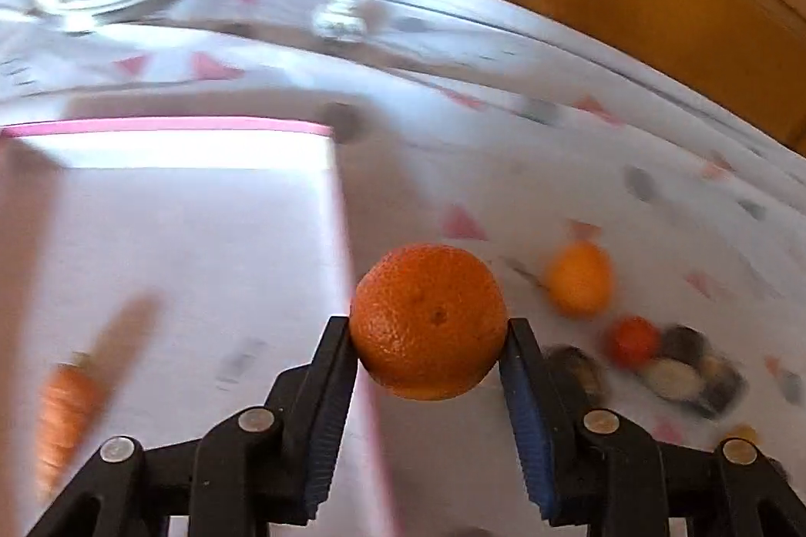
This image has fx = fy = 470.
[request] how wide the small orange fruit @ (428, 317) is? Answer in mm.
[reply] 35 millimetres
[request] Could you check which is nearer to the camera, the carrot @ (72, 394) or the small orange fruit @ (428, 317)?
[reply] The small orange fruit
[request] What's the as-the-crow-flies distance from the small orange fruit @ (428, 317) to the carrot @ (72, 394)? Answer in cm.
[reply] 14.0 centimetres
